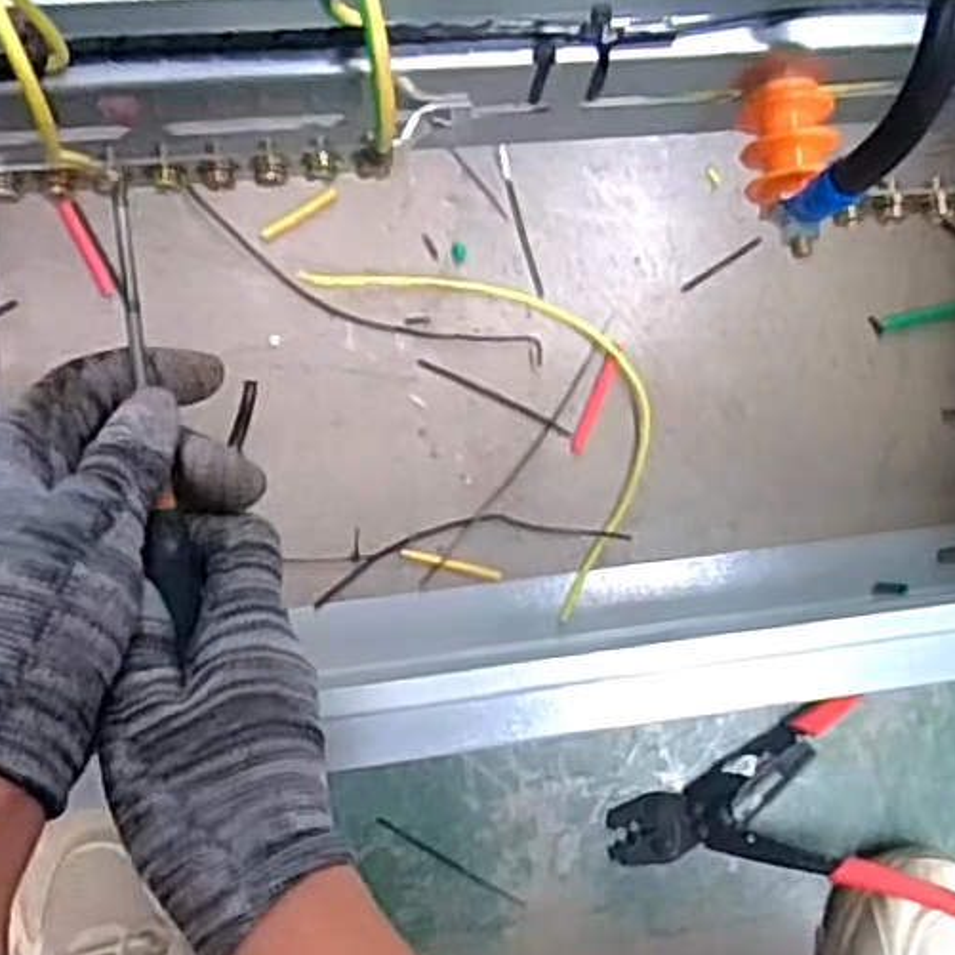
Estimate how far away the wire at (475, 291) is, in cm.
65.9
